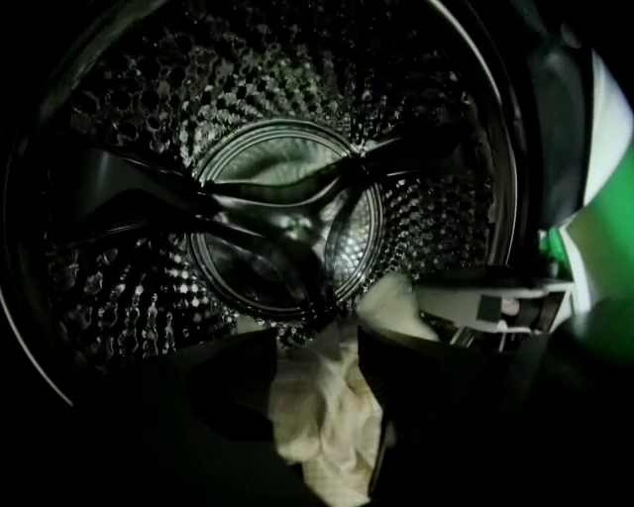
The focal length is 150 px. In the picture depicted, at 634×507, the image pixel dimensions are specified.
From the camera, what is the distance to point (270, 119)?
0.851 ft

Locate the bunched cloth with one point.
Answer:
[322,417]

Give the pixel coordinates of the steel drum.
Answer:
[288,219]
